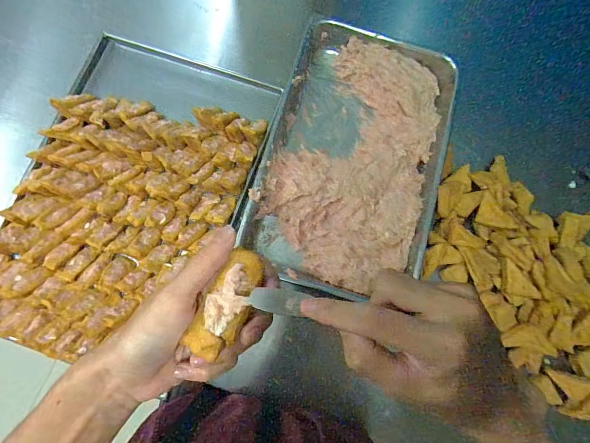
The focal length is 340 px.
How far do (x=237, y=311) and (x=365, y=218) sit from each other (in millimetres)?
435

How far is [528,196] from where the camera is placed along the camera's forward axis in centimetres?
67.2

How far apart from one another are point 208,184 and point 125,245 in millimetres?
180

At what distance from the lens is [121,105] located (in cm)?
68.7

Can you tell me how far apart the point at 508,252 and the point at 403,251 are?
0.590 feet

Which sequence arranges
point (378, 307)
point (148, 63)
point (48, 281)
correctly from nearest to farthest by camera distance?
point (378, 307) < point (48, 281) < point (148, 63)

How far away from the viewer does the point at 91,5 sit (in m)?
1.143

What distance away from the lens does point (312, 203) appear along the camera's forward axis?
654mm

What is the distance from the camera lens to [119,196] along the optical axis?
65.4cm

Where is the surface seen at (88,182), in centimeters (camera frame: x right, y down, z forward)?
(-39.7, -7.5, 64.9)

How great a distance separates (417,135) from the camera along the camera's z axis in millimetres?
688

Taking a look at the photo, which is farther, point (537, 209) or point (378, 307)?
point (537, 209)

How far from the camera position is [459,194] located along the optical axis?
2.111 ft

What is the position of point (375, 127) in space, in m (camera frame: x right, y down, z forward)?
(0.169, -0.198, 0.712)

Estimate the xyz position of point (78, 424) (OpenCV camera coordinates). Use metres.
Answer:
(-0.155, 0.145, 0.240)

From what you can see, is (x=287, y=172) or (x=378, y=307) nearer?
(x=378, y=307)

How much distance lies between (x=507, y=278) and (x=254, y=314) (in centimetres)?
53.6

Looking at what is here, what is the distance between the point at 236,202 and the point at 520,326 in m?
0.565

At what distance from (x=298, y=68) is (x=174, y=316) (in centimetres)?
59.9

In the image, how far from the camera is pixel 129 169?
0.662 metres

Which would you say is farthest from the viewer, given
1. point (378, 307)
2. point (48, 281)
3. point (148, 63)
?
point (148, 63)

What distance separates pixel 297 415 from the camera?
1.643 feet

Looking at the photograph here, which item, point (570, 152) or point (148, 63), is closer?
point (570, 152)
